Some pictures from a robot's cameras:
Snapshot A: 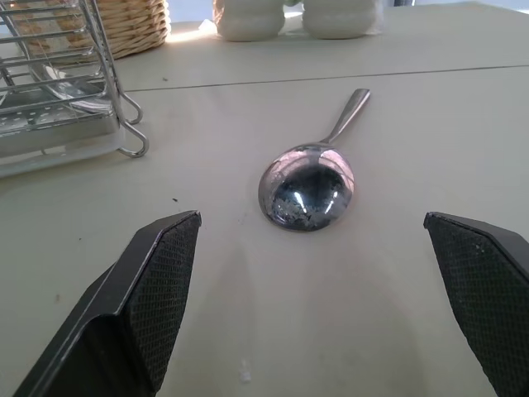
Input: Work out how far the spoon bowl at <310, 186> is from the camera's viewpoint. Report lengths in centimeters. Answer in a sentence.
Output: The camera is 14 cm from the spoon bowl at <310, 186>.
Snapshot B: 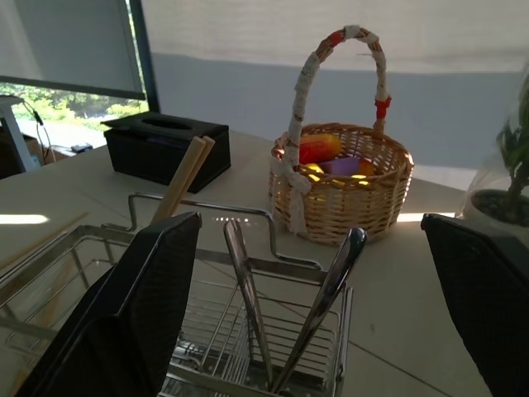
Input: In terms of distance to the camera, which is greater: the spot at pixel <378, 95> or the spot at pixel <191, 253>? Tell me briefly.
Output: Looks like the spot at pixel <378, 95>.
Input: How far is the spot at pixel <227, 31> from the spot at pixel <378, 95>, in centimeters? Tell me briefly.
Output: roughly 49 cm
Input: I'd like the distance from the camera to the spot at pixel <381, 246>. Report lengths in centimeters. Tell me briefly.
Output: About 43 cm.
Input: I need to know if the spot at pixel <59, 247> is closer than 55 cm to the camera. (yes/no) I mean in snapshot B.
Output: Yes.
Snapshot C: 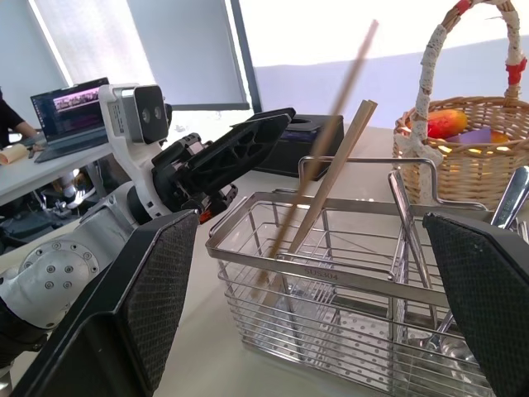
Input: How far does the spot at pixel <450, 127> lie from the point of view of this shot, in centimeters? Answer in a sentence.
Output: That's 51 cm.
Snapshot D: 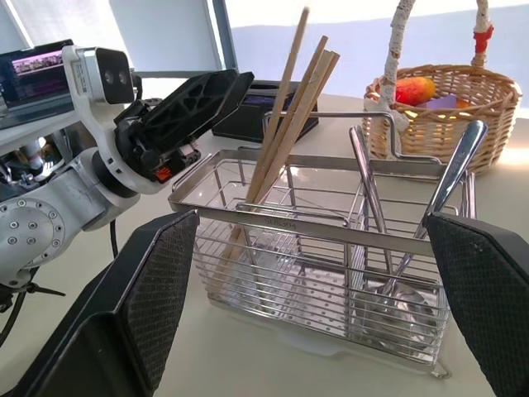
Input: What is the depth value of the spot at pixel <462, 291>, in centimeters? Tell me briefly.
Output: Maybe 8 cm.
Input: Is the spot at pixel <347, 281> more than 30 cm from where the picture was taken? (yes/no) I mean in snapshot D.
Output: No.
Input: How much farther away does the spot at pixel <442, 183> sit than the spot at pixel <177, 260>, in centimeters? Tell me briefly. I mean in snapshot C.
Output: Around 32 cm deeper.
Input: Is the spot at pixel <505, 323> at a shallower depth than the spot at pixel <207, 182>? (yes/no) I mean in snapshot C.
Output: Yes.
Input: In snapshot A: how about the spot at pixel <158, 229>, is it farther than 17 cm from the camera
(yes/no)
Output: No.
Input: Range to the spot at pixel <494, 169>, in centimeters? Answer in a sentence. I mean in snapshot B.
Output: The camera is 38 cm from the spot at pixel <494, 169>.
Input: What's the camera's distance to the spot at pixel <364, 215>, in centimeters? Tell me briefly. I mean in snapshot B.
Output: Approximately 42 cm.
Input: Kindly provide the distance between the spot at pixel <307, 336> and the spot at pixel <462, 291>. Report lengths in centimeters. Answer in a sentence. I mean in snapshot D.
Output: The distance is about 23 cm.
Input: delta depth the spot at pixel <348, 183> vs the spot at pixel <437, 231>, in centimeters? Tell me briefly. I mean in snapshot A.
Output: 5 cm behind.
